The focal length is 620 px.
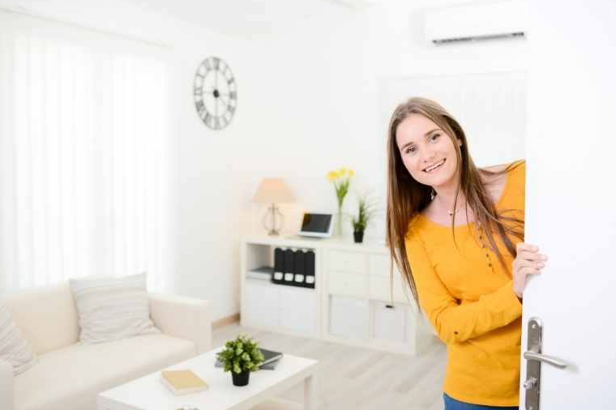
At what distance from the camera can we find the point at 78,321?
3580 mm

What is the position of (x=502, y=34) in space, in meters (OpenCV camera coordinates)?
(1.35, -1.19, 4.33)

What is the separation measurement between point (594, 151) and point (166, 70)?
12.7ft

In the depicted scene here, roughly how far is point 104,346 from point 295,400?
1126mm

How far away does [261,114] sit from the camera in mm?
5626

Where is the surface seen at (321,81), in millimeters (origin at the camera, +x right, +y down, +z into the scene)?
(115, -1060, 5309)

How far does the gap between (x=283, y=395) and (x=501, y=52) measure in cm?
280

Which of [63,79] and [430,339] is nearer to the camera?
[63,79]

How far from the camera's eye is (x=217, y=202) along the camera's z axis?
521cm

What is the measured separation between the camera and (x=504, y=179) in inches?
62.6

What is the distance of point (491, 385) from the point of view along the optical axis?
156 centimetres

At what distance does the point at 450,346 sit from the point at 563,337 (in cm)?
42

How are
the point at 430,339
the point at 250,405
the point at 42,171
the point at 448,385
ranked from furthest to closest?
the point at 430,339, the point at 42,171, the point at 250,405, the point at 448,385

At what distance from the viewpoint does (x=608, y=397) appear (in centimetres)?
122

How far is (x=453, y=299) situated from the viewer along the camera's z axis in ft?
5.41

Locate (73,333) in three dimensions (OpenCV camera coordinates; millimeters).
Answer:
(-1348, 738, 3548)

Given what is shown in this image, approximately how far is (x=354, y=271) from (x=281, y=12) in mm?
2090

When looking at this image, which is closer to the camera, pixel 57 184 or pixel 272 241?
pixel 57 184

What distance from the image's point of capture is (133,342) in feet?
11.5

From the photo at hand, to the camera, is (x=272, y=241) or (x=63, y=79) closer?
(x=63, y=79)

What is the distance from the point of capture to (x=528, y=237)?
134cm

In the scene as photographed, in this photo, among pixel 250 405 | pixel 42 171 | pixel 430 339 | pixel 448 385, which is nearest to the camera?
pixel 448 385

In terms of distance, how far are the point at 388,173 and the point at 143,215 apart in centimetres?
311
